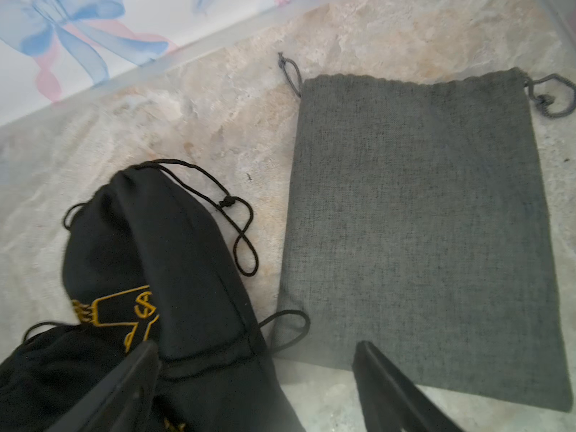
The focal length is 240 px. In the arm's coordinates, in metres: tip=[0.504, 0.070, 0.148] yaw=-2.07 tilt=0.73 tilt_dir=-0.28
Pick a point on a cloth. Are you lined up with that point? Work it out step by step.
Cloth: pixel (152, 282)
Where the gripper would land if lowered vertically: (286, 315)
Offset right in the image ≈ -0.078 m
Offset up in the image ≈ 0.025 m
Image right, in the arm's axes = (cos(yaw), sin(yaw)) = (cos(-2.07), sin(-2.07)) = (-0.479, -0.878)
Image up, in the arm's axes = (-sin(yaw), cos(yaw)) = (0.878, -0.479)
Move = offset right × image right + offset up × image up = -0.078 × (-0.479, -0.878) + 0.025 × (0.878, -0.479) = (0.059, 0.057) m
Goal = tip + move = (0.504, 0.070) + (0.059, 0.057) = (0.563, 0.127) m
Distance to move = √(0.059² + 0.057²) = 0.082 m
Lined up (within 0.02 m)? 0.082 ≥ 0.02, so no
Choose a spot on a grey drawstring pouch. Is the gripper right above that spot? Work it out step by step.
Grey drawstring pouch: pixel (419, 267)
Where the gripper would land if lowered vertically: (286, 315)
Offset right in the image ≈ 0.105 m
Offset up in the image ≈ 0.035 m
Image right, in the arm's axes = (cos(yaw), sin(yaw)) = (cos(-2.07), sin(-2.07)) = (-0.479, -0.878)
Image up, in the arm's axes = (-sin(yaw), cos(yaw)) = (0.878, -0.479)
Move = offset right × image right + offset up × image up = 0.105 × (-0.479, -0.878) + 0.035 × (0.878, -0.479) = (-0.020, -0.109) m
Goal = tip + move = (0.504, 0.070) + (-0.020, -0.109) = (0.484, -0.039) m
Distance to move = √((-0.020)² + (-0.109)²) = 0.111 m
Lined up (within 0.02 m)? 0.111 ≥ 0.02, so no
